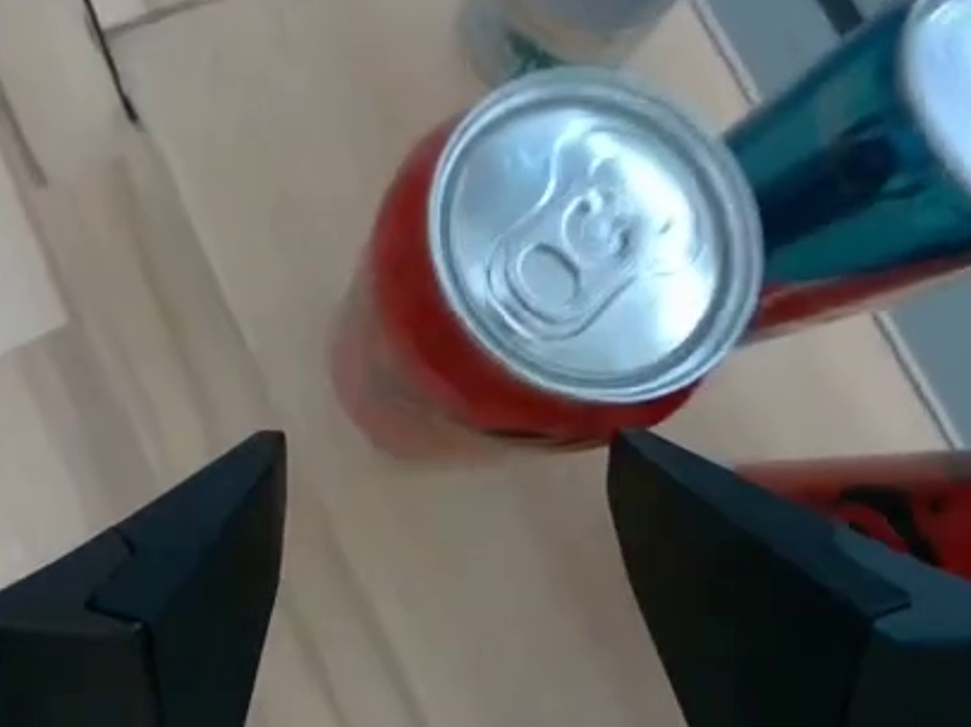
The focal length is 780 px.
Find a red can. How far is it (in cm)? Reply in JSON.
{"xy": [551, 300], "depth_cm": 11.7}
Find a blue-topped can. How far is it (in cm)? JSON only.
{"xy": [950, 154], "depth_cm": 12.2}
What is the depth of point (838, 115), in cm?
13.8
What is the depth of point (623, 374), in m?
0.116
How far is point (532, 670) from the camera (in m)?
0.226
